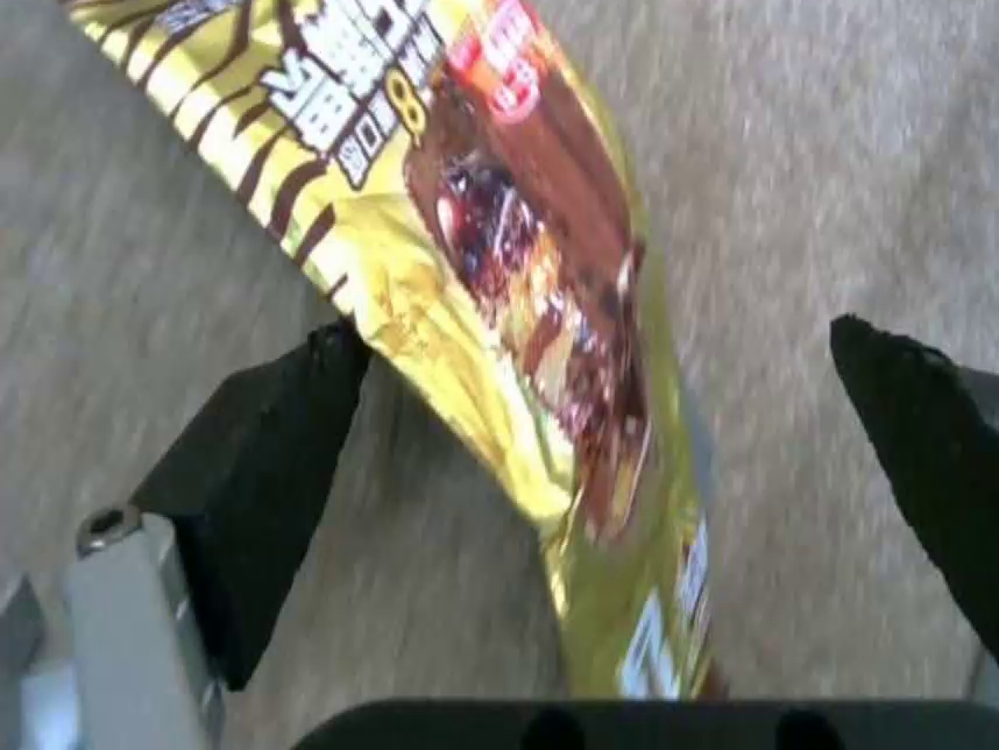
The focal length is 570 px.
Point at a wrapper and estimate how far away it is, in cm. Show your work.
Position in the image: (511, 238)
Edges: (357, 327), (615, 133)
Apparent span = sqrt((615 - 357)**2 + (327 - 133)**2) = 323 px
Physical span ~ 7.1 cm
Depth = focal length * physical span / apparent span = 570 * 7.1 / 323 = 12.5 cm
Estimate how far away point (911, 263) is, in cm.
23.4
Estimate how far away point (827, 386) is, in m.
0.204
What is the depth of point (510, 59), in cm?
13.4
